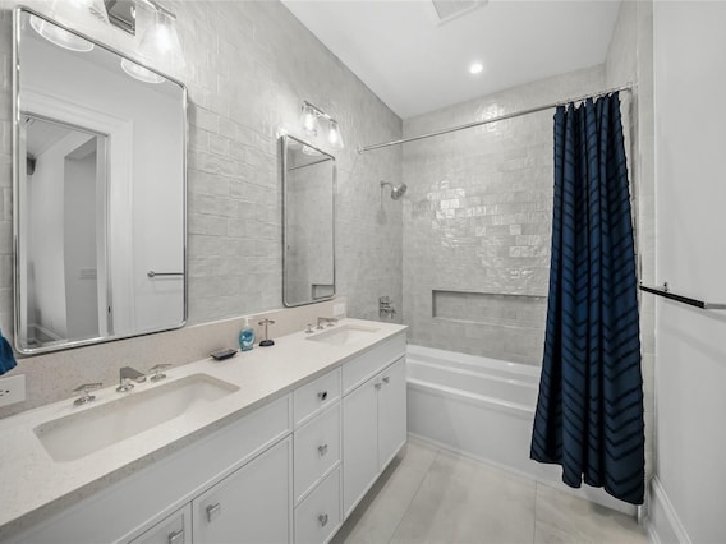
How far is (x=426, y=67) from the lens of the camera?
7.49 feet

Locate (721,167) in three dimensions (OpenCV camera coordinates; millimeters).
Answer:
(1110, -322, 888)

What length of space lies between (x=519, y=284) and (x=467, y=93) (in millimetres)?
1754

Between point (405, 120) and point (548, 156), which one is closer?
point (548, 156)

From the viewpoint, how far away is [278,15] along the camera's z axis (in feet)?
5.67

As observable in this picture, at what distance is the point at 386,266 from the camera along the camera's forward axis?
2.82 m

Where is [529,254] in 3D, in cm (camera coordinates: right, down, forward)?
(140, -14, 245)

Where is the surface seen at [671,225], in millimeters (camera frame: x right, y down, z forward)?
(1298, -195, 1211)

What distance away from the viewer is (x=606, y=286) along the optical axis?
1.44 m

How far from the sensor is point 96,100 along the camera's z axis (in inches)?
42.0

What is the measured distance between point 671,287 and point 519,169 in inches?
62.5

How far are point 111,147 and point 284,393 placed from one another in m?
1.09

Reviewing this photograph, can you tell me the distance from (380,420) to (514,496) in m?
0.86

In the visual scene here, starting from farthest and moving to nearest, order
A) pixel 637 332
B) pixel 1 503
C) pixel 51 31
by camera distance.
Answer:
pixel 637 332
pixel 51 31
pixel 1 503

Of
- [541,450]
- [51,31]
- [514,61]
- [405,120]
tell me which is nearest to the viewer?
[51,31]

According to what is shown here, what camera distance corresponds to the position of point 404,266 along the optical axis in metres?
3.09

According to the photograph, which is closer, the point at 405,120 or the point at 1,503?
the point at 1,503

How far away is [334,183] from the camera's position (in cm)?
216

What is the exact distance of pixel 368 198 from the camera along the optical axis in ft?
8.40

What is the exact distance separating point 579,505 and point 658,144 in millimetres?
1857

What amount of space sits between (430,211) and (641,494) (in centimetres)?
237

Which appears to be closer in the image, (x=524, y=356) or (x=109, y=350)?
(x=109, y=350)

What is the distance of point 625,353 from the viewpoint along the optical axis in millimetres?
1366
